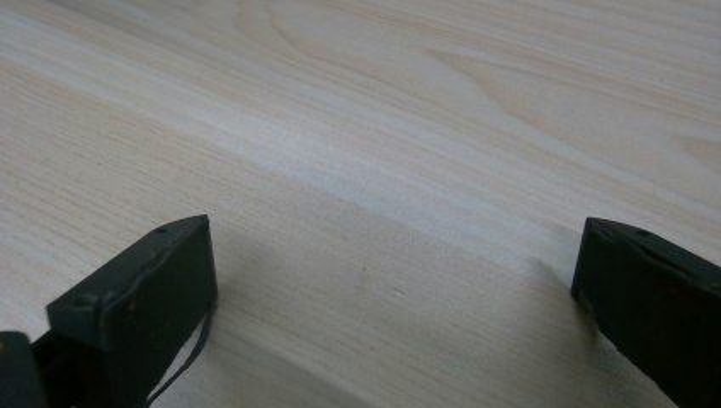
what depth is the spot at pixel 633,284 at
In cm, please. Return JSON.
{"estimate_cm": 7.0}

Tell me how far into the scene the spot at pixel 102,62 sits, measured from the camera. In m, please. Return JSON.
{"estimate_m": 0.137}

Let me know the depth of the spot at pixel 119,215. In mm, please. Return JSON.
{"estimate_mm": 109}

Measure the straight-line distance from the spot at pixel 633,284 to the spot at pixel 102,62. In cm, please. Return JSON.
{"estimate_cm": 17.6}

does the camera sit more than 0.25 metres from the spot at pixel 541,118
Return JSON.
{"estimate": false}

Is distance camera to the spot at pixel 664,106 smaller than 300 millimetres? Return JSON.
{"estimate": true}

